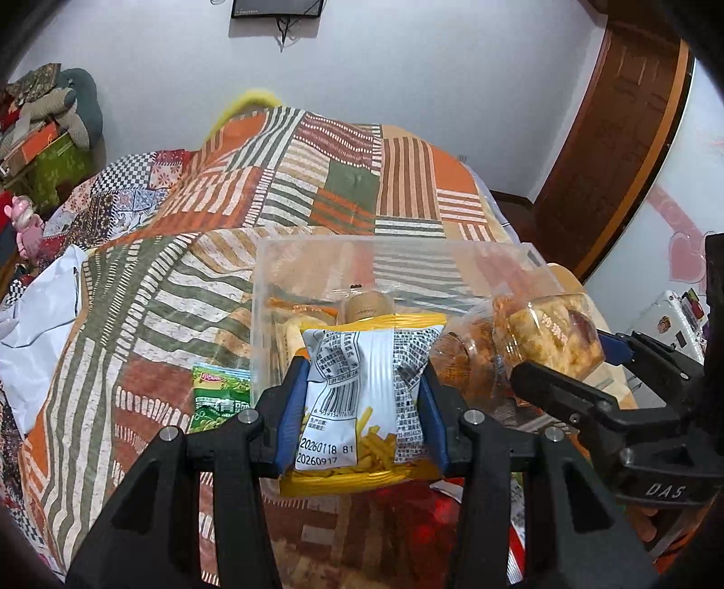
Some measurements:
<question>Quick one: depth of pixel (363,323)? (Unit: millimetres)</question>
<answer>Looks like 114 millimetres.</answer>
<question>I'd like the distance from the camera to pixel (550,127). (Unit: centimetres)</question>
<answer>Looks like 146.5 centimetres.</answer>
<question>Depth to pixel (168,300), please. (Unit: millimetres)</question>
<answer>About 194 millimetres from the camera.</answer>
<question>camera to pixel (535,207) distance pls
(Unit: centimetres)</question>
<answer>Around 192.6 centimetres.</answer>
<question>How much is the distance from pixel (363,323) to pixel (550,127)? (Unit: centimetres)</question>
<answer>approx 232.3 centimetres</answer>
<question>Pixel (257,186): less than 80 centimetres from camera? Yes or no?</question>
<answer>Yes.</answer>
